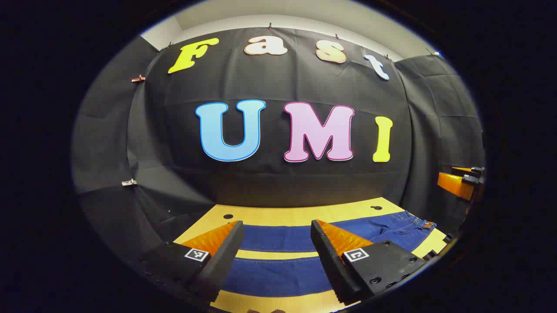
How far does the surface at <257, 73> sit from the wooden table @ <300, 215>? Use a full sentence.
The straight-line distance between the wooden table @ <300, 215> and the surface at <257, 73> is 90.4 cm.
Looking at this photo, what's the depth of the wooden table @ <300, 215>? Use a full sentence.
The camera is separated from the wooden table @ <300, 215> by 66.9 cm.
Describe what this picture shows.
A fisheye view shows two gripper fingers with black and orange parts over a light wooden surface with blue fabric on it, in front of a black curtain with colorful letters spelling "Fast UMI".
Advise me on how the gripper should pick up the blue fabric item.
Pinch a folded edge of the fabric between the two fingers and lift it slowly so it doesn't slip or bunch up.
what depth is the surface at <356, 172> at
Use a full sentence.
The distance from the camera to the surface at <356, 172> is 71.9 cm.
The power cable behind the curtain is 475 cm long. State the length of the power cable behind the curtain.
The power cable behind the curtain is 475 cm long.
